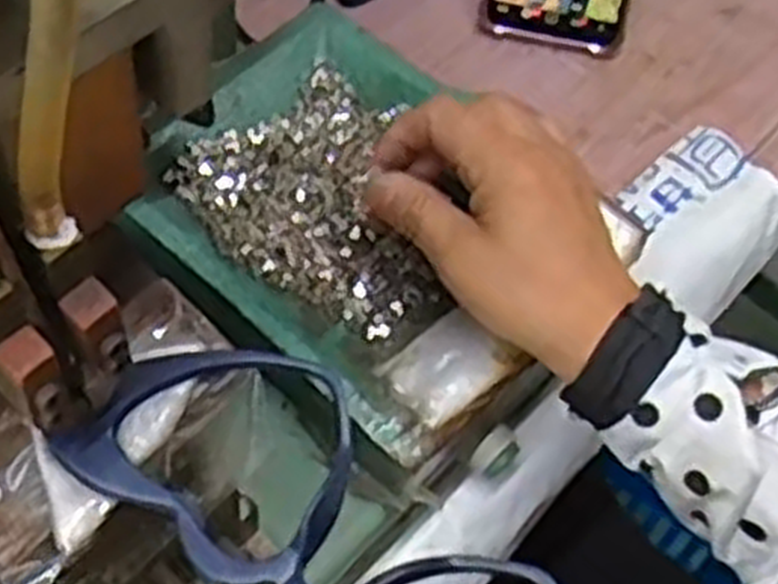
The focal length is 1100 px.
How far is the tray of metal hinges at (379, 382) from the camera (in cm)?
46.6
